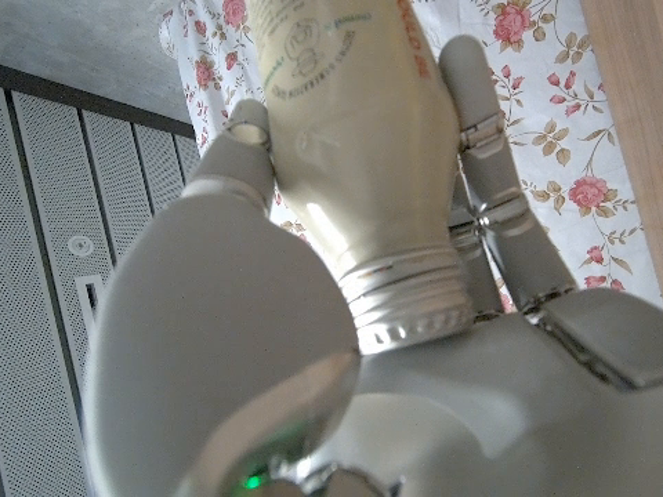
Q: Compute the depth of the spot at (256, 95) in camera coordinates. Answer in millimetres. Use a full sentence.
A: The distance between the lens and the spot at (256, 95) is 763 millimetres.
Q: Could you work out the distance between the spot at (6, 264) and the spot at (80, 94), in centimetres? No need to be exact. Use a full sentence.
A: Measured in 3D, the distance from the spot at (6, 264) to the spot at (80, 94) is 70 centimetres.
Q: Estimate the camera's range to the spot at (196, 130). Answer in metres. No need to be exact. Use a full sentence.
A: The spot at (196, 130) lies at roughly 0.88 metres from the camera.
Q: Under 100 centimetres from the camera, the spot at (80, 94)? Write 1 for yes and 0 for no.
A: 0
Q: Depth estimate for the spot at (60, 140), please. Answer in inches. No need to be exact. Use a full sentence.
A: The z-distance from the camera to the spot at (60, 140) is 49 inches.
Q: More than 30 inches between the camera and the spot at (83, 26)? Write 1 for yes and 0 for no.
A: 1
